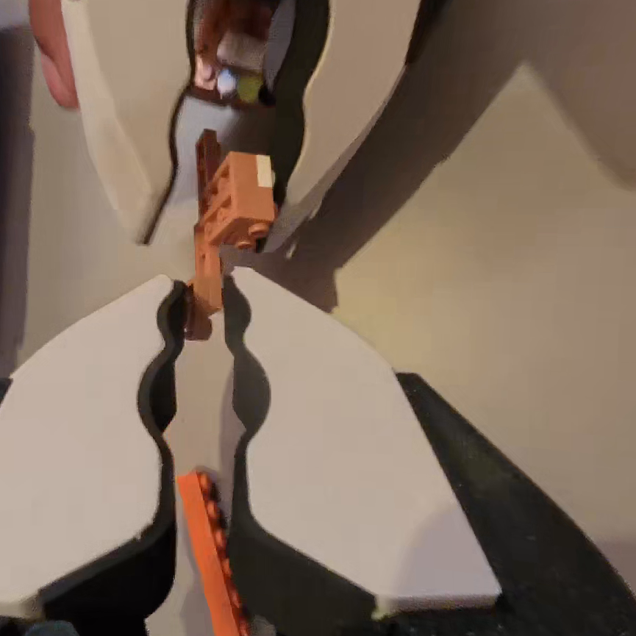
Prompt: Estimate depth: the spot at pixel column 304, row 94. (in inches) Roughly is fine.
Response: 5 inches.

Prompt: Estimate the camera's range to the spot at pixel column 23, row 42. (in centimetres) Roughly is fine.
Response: 22 centimetres.

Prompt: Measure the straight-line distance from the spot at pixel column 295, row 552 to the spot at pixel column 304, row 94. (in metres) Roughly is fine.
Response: 0.10 metres.

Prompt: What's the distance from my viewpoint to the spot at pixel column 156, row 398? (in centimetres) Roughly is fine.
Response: 10 centimetres.

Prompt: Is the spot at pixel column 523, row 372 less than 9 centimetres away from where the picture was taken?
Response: No.

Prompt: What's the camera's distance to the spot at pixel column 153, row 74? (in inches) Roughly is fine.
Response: 5 inches.

